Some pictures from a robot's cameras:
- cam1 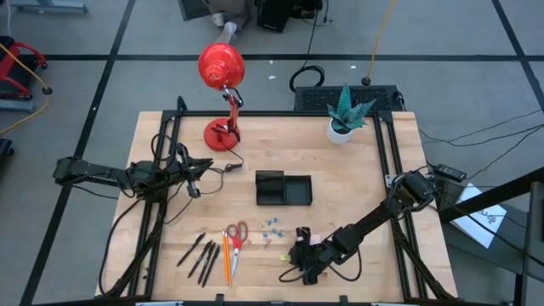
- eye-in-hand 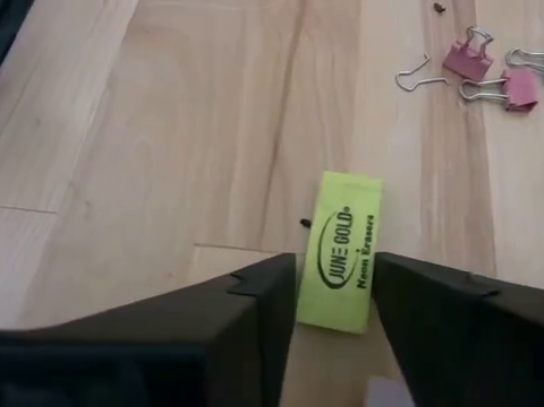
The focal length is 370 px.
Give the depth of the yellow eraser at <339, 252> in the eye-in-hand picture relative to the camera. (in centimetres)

The depth is 10.5 cm.

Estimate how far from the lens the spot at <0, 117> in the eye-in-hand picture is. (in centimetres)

About 12.9 cm.

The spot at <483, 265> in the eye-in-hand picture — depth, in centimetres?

Looks like 10.4 cm.

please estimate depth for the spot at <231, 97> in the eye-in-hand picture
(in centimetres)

It's roughly 12.7 cm from the lens.

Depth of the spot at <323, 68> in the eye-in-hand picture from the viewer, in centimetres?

12.9 cm from the camera.

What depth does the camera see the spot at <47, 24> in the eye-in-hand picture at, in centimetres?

Close to 14.2 cm.

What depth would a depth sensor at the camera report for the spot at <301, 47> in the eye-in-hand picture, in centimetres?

It's roughly 13.3 cm from the lens.

